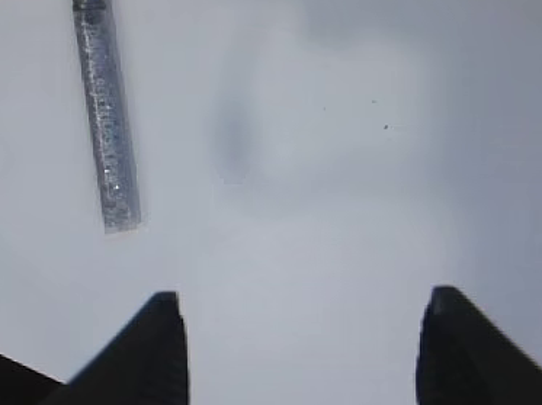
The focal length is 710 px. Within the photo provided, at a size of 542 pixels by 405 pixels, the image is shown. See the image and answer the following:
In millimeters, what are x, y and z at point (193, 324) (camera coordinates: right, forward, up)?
(-36, 338, -57)

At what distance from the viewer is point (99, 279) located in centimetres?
33.9

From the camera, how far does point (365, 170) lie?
0.317m

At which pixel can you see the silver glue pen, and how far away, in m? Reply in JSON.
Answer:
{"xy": [100, 80], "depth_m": 0.310}

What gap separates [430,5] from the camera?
301mm

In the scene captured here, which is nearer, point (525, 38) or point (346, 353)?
point (525, 38)

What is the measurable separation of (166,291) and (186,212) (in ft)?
0.125

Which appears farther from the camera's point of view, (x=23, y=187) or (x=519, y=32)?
(x=23, y=187)

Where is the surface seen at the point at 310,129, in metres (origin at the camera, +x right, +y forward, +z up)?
(0.018, 0.316, 0.032)

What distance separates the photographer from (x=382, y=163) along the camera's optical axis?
0.316 metres

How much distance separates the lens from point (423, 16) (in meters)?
0.302

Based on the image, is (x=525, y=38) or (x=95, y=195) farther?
(x=95, y=195)

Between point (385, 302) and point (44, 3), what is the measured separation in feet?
0.667

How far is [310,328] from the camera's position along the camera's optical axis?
1.094 ft

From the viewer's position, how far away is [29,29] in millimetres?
320

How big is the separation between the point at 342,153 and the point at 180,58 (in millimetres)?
83

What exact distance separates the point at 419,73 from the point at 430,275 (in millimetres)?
91

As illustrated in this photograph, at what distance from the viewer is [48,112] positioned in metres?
0.326
